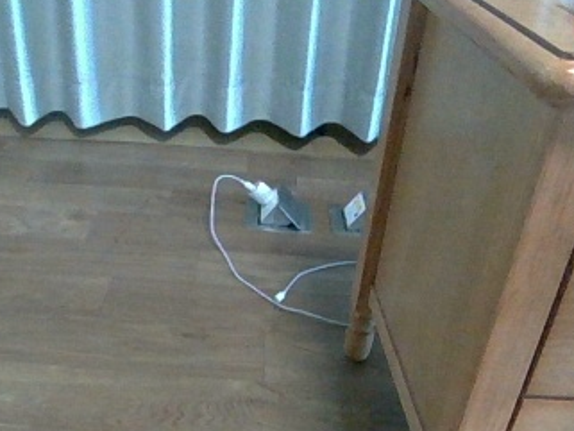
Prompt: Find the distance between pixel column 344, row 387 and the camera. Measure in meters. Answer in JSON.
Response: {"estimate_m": 0.939}

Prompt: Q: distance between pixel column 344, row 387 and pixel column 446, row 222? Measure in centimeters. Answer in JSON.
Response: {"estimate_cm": 38.3}

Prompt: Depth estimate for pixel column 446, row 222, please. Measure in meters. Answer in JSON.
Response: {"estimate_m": 0.631}

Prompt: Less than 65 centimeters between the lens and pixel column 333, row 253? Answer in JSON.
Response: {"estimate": false}

